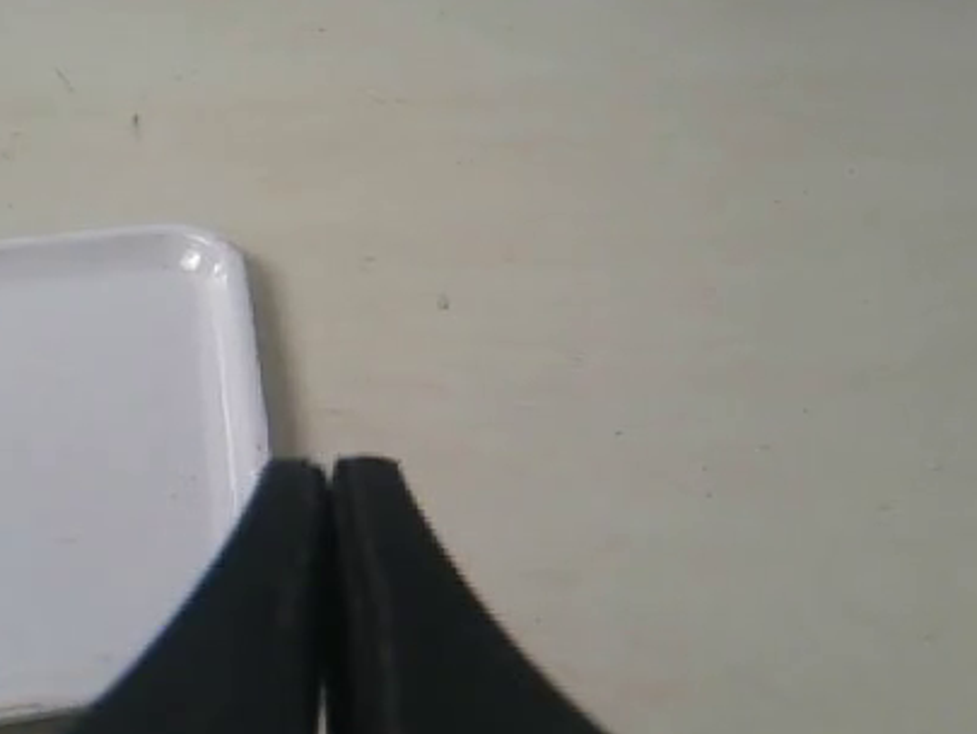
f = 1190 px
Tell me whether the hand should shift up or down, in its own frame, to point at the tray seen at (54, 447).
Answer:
down
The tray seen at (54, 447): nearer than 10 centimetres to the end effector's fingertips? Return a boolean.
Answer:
false
